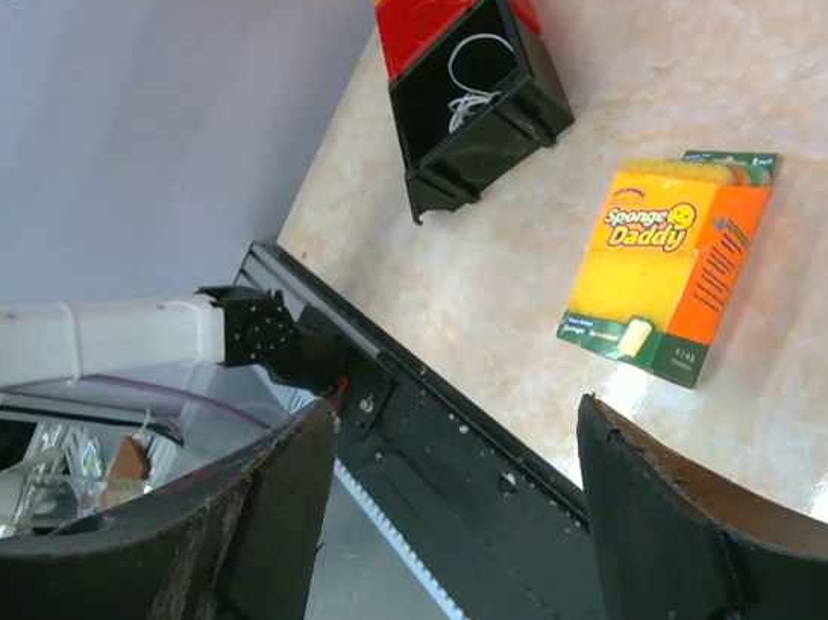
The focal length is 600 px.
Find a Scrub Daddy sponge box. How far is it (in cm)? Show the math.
Location: (664, 256)
Edges: (597, 220), (738, 273)
Size in the image = sqrt((738 - 597)**2 + (273 - 220)**2) = 151 px
True size ~ 9.3 cm
Depth = focal length * true size / size in the image = 600 * 9.3 / 151 = 37.0 cm
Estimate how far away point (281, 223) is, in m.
0.862
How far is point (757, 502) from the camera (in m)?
0.086
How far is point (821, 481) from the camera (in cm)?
32.3
